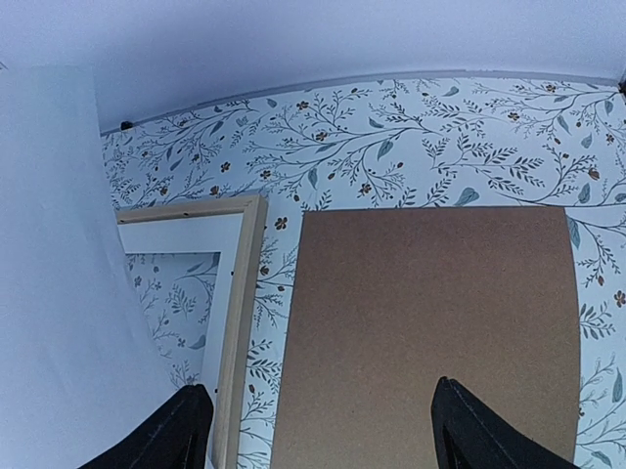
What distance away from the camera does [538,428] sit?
0.22 m

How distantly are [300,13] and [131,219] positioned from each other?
15.30 inches

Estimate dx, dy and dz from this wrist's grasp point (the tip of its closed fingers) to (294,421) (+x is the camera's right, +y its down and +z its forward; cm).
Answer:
(-2.2, 13.7, 20.5)

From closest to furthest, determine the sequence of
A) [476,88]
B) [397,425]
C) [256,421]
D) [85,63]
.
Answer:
1. [397,425]
2. [256,421]
3. [476,88]
4. [85,63]

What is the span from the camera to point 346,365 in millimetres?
307

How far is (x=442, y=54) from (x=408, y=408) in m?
0.45

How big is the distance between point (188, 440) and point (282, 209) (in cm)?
34.0

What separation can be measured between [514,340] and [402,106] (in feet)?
1.04

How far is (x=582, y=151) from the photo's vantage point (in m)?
0.31

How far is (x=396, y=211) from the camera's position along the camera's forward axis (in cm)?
35.7

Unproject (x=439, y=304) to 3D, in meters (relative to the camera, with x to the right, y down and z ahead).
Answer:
(0.121, 0.070, 0.304)

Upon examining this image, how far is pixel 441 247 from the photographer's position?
1.070 feet

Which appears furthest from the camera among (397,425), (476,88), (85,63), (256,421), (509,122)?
(85,63)

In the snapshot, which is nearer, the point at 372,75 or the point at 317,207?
the point at 317,207

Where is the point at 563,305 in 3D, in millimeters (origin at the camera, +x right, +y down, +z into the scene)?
(245, 72, 260)

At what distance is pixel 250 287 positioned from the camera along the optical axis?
0.36 meters

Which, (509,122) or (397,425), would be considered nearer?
(397,425)

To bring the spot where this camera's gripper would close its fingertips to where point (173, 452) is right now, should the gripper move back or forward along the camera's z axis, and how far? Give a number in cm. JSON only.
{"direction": "back", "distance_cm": 2.5}

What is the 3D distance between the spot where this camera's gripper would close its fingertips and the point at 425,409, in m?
0.23

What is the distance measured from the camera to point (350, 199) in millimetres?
382

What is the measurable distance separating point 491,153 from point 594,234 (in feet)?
0.51

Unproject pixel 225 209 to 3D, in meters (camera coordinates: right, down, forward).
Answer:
(-0.111, -0.029, 0.404)

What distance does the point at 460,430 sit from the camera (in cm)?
7.3

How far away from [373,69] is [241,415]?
1.617ft

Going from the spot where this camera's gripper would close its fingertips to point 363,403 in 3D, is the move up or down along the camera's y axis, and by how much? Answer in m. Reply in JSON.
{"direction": "down", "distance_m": 0.110}

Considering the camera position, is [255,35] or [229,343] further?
[255,35]

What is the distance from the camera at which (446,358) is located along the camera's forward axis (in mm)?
281
